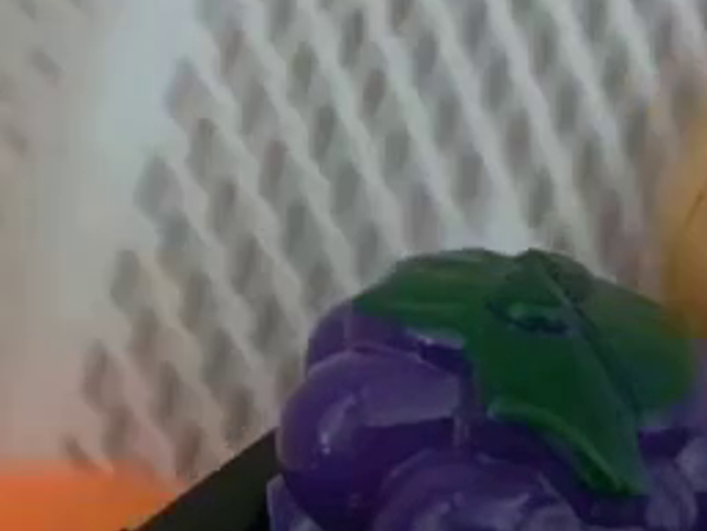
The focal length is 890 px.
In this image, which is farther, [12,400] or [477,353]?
[12,400]

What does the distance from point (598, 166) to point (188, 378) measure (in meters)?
0.068

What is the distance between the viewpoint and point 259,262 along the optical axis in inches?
5.18

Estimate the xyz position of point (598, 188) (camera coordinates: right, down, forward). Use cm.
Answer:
(3.6, -1.1, 13.1)

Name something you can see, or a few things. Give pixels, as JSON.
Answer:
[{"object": "mesh floor", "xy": [425, 61]}]

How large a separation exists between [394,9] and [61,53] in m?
0.049

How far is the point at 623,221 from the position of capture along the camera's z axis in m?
0.131

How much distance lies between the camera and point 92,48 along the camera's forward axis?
0.442 feet

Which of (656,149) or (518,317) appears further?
(656,149)

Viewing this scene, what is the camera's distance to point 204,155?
0.435ft

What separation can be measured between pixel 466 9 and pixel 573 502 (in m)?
0.087

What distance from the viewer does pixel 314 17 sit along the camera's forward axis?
0.439 ft

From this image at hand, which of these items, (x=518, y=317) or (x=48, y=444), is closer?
(x=518, y=317)

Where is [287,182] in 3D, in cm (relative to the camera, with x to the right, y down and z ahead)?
(-0.9, -1.2, 13.2)

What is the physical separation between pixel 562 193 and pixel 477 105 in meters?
0.018

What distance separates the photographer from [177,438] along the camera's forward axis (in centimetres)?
13.2

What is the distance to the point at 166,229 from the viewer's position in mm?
133

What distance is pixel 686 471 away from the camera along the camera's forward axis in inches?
2.79
